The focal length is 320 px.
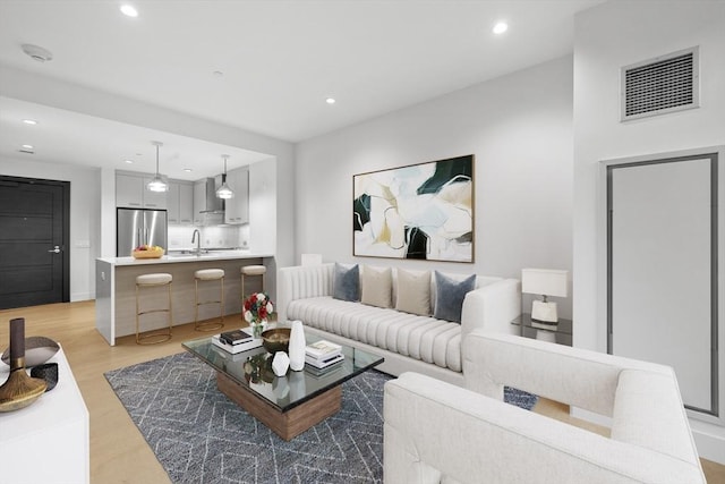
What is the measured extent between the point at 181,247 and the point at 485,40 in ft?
23.4

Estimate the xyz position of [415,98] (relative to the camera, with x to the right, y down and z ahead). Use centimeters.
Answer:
(59, -160, 352)

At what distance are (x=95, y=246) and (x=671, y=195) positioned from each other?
821 centimetres

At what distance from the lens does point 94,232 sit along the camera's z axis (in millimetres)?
6156

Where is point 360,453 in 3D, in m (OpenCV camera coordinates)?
(-0.01, 1.20, 1.80)

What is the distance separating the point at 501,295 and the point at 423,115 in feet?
7.34

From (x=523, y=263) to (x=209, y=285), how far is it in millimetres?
4251

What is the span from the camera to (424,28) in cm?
236

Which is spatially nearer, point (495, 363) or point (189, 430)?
point (495, 363)

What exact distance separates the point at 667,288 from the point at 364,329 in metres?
2.15

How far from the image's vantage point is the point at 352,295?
3.77 meters

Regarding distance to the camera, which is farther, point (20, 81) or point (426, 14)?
point (20, 81)

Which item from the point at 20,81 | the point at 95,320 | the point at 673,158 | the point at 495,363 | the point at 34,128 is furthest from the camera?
the point at 95,320

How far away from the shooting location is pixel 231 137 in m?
4.42

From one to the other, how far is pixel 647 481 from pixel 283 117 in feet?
14.2

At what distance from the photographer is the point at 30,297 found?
18.0 ft

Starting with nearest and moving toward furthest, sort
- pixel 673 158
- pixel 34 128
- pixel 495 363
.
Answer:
pixel 495 363 → pixel 673 158 → pixel 34 128

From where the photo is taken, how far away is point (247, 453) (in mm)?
1800

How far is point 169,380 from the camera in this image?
274 centimetres

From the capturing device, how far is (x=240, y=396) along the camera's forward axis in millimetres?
2268

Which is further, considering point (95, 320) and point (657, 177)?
point (95, 320)

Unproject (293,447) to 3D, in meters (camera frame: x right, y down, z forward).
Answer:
(-0.40, 1.20, 1.85)

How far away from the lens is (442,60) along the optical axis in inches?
109
